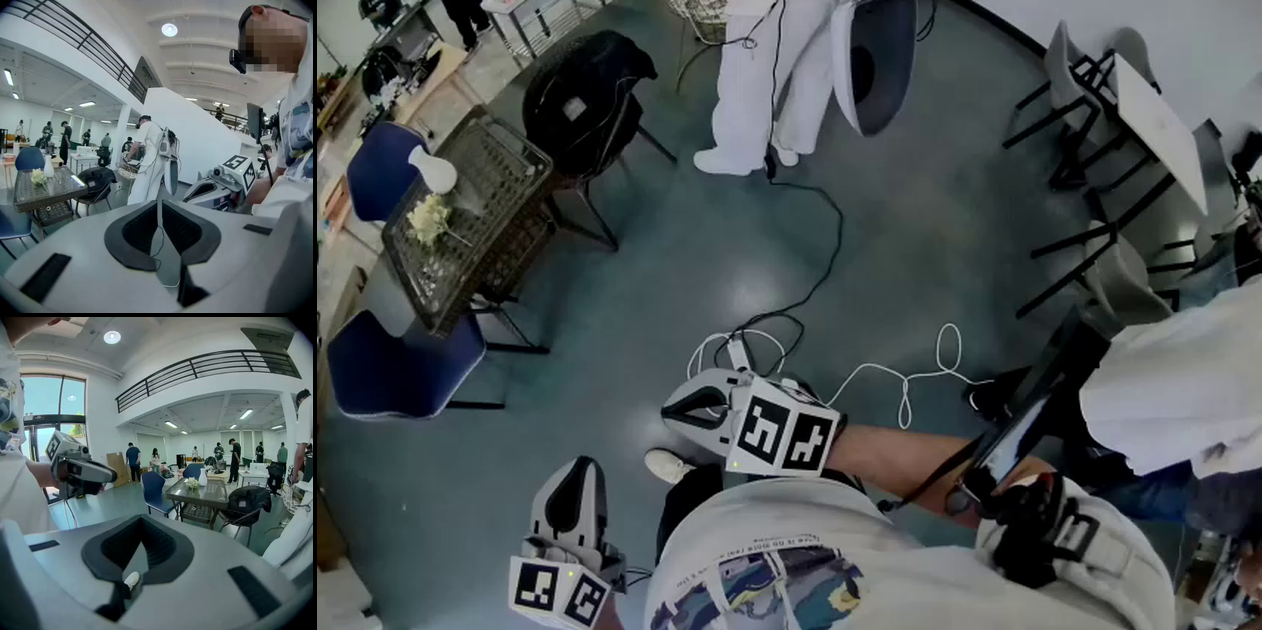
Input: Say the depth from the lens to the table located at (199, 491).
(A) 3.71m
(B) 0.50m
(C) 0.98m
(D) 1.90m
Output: C
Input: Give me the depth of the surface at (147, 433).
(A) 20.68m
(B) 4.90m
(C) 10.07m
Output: B
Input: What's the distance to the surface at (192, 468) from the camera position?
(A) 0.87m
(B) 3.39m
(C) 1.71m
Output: C
